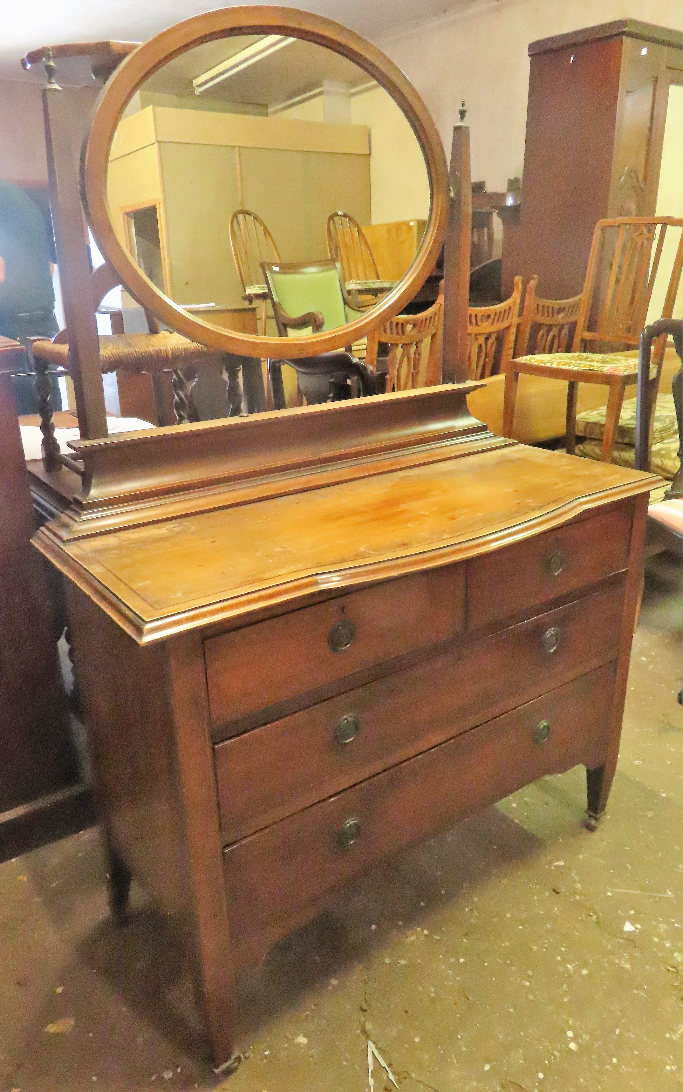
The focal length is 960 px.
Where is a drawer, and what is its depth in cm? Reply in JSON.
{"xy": [407, 714], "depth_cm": 149.0}
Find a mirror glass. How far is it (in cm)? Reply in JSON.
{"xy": [269, 185], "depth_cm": 176.6}
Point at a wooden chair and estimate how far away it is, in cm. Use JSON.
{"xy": [671, 502], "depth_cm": 237.3}
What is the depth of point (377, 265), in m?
1.75
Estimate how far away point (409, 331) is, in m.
2.29
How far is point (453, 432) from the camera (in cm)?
180.8
